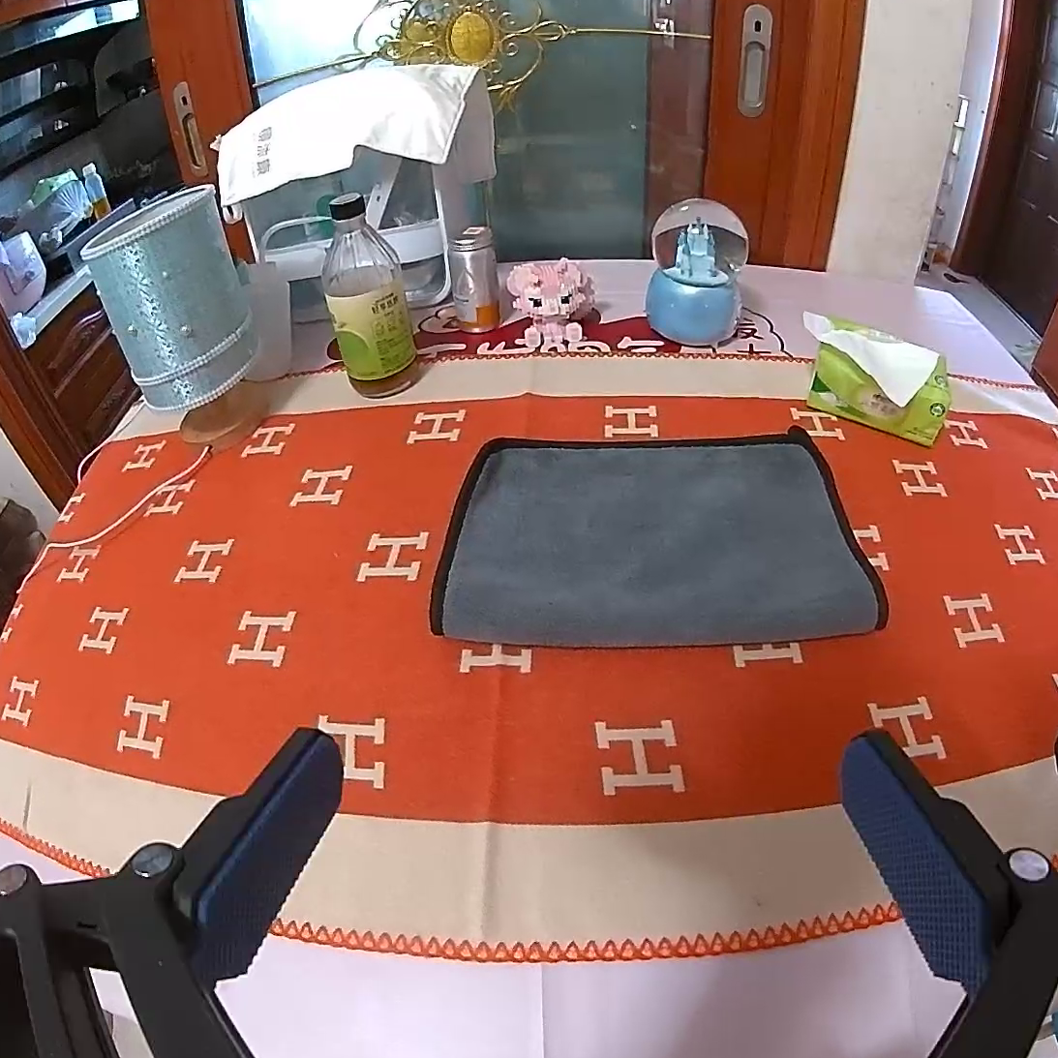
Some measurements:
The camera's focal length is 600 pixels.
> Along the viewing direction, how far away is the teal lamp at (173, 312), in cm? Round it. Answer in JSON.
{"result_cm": 38}
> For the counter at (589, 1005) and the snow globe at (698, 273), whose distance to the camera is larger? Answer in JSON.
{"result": "snow globe"}
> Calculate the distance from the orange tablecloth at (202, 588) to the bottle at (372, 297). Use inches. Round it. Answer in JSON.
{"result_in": 11}
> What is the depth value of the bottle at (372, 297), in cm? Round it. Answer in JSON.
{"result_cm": 46}
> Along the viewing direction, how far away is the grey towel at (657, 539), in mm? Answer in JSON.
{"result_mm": 414}
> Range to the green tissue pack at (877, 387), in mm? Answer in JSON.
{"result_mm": 466}
